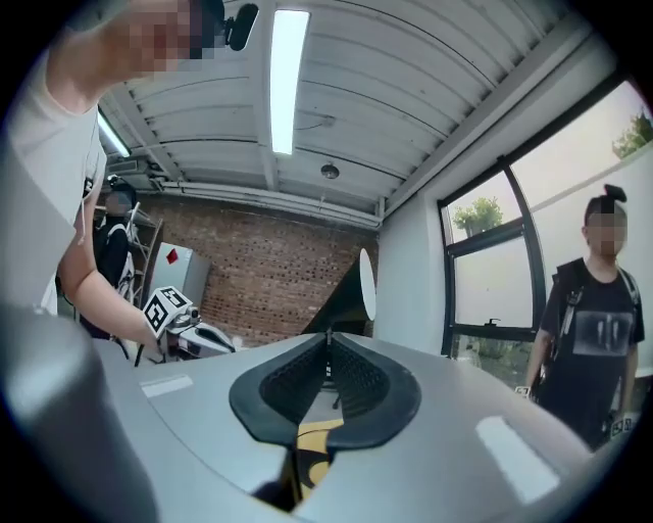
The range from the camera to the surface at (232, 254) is 2.193 metres.
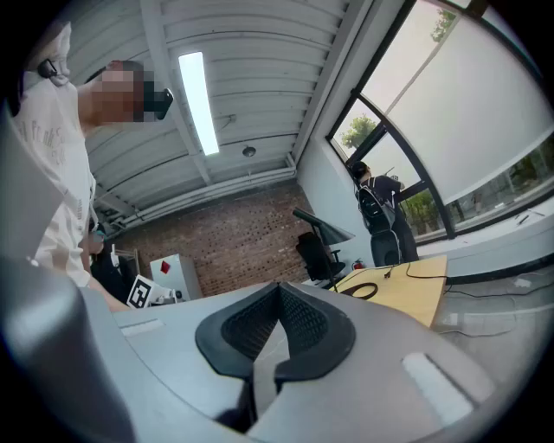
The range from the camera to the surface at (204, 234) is 2.401 metres.
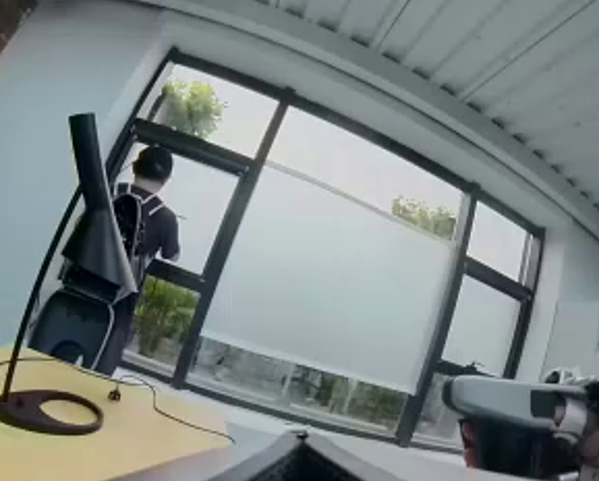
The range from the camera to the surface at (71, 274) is 1.148 metres.
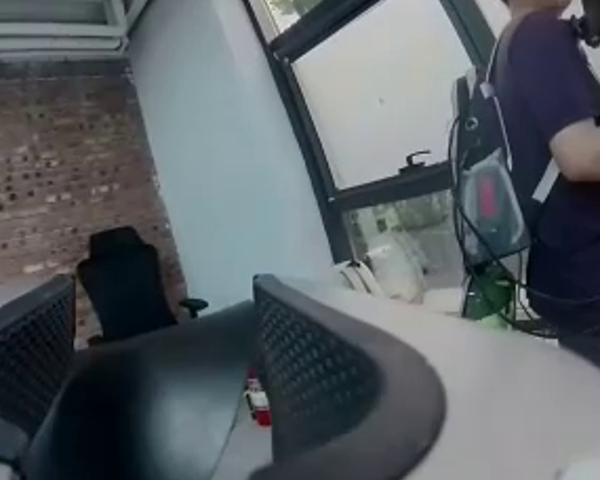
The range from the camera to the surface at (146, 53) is 1.822 metres.
